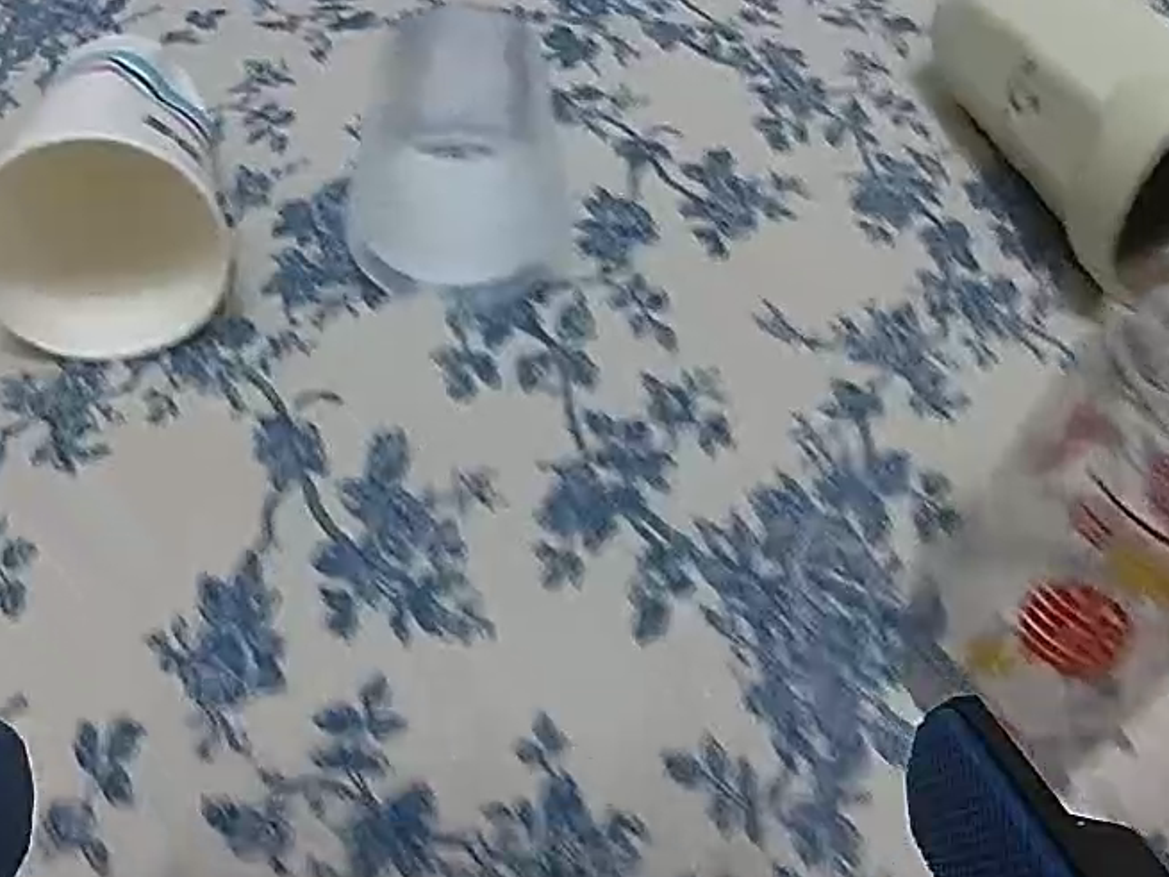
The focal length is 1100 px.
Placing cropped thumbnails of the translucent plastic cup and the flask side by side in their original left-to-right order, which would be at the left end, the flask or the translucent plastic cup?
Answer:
the translucent plastic cup
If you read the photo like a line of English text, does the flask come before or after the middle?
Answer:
after
